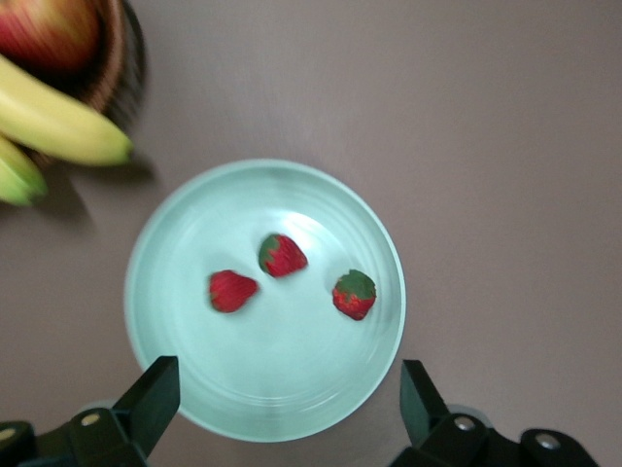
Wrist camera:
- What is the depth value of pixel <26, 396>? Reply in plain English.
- That's 29.6cm.
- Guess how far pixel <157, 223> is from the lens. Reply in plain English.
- Pixel <157, 223> sits about 27.2cm away.
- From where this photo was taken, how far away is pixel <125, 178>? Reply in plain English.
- Around 30.0cm.
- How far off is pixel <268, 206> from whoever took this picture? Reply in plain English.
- Its depth is about 28.8cm.
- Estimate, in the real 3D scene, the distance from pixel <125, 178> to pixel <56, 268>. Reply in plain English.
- Just about 9.1cm.
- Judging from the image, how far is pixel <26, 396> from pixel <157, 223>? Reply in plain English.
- About 17.9cm.
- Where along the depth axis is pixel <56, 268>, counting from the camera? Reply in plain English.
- That's 29.9cm.
